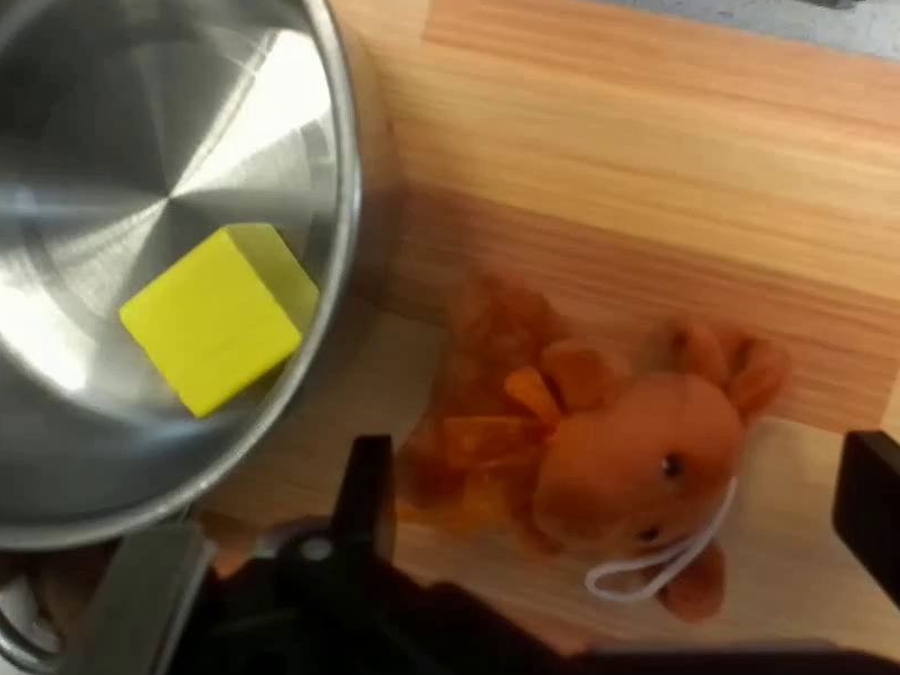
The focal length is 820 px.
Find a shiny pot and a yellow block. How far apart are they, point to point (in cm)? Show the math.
Shiny pot: pixel (75, 164), depth ≈ 20.6 cm
Yellow block: pixel (221, 317), depth ≈ 18.0 cm
Gap in the image plane ≈ 6.1 cm
Depth gap = 20.6 − 18.0 = 2.6 cm
Distance = √(gap in the image plane² + depth gap²) = √(6.1² + 2.6²) = 6.6 cm
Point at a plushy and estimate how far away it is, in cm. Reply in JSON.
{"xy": [638, 456], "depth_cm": 17.1}
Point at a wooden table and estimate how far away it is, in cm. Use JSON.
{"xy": [666, 164], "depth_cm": 18.9}
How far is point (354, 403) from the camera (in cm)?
21.1
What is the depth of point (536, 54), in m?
0.19
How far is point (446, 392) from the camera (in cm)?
19.5
